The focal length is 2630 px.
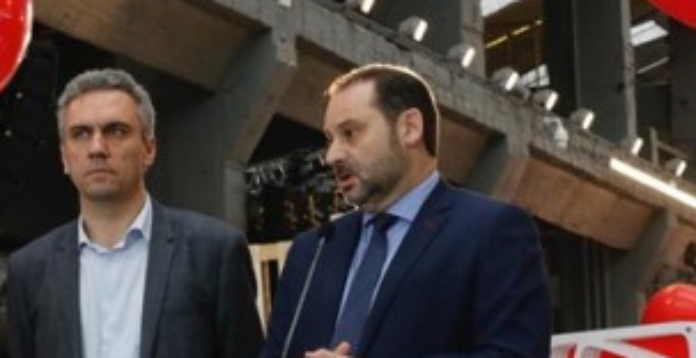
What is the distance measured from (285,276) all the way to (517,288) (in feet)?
1.63

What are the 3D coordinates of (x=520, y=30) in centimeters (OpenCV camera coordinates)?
(250, -215, 3808)

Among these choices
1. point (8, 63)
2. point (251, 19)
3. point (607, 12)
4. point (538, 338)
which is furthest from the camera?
point (607, 12)

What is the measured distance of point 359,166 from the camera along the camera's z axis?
4.69 metres

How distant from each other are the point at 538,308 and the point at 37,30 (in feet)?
47.6

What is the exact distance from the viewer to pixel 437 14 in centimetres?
2327

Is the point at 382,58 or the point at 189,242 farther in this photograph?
the point at 382,58

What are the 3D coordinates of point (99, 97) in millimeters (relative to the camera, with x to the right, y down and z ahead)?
(-469, -154, 4974)

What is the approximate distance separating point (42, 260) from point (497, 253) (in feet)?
3.24

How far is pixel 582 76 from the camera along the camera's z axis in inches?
1147

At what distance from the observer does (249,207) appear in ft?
62.8

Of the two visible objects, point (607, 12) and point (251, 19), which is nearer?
point (251, 19)

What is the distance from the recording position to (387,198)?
474cm

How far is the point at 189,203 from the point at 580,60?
11.7 m

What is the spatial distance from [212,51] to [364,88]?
13.6 metres

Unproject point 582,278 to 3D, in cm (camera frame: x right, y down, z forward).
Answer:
(263, 112, 2941)

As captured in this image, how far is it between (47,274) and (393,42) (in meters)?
16.0

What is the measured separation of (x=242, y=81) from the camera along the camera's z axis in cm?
1846

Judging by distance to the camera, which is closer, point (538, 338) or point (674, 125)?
point (538, 338)

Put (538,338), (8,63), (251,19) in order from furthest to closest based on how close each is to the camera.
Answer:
(251,19) > (8,63) > (538,338)

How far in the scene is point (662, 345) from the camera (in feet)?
33.1

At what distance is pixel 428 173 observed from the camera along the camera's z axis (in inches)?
188

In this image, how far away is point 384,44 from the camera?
20726mm
